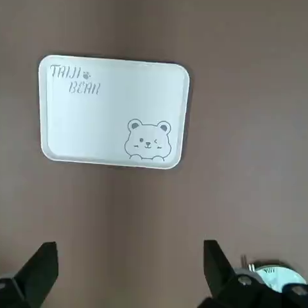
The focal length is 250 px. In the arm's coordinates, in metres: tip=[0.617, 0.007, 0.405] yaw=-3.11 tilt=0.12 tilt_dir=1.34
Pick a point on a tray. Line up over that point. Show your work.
Tray: pixel (111, 109)
Going straight down, the gripper lands at: (148, 137)
Gap right in the picture ≈ -0.079 m
Gap up in the picture ≈ 0.062 m
Picture right, in the arm's axes = (cos(yaw), sin(yaw)) = (cos(-3.11), sin(-3.11)) = (-1.000, -0.032)
Picture up, in the arm's axes = (-sin(yaw), cos(yaw)) = (0.032, -1.000)
Move = gap right * picture right + gap up * picture up = -0.079 * (-1.000, -0.032) + 0.062 * (0.032, -1.000) = (0.081, -0.059) m
Goal = tip + move = (0.617, 0.007) + (0.081, -0.059) = (0.698, -0.052) m
Distance to move = sqrt(0.081^2 + (-0.059)^2) = 0.100 m
Lined up to begin with (within 0.02 m)? 0.100 >= 0.02, so no
